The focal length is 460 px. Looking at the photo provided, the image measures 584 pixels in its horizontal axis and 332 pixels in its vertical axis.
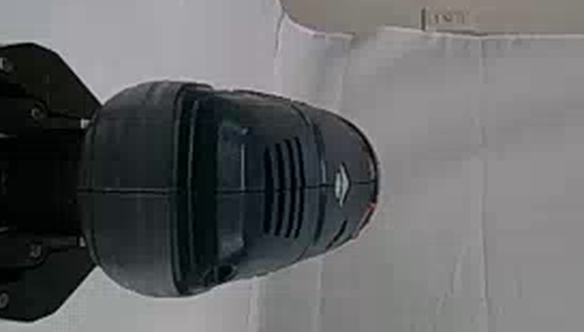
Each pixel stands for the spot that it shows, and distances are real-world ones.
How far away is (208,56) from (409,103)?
0.50 metres

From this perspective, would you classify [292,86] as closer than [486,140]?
No

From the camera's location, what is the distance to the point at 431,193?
848 mm

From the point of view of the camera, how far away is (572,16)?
1121 mm

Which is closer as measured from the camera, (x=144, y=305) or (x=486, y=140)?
(x=144, y=305)

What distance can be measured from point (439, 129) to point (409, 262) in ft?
0.87

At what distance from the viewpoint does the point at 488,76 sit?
0.92 m

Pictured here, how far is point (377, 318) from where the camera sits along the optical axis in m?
0.78

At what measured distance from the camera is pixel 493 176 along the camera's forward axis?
84.7cm

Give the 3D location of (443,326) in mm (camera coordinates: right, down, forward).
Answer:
(256, 270, 763)

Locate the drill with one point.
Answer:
(247, 183)

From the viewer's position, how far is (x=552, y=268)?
2.552 ft

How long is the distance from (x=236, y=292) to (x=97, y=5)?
488mm

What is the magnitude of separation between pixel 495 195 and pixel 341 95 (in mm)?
352

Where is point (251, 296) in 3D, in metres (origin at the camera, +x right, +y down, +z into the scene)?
(-0.069, 0.225, 0.789)

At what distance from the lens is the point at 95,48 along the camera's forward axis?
310mm

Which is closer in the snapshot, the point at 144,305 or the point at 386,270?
the point at 144,305

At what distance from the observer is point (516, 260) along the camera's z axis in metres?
0.79
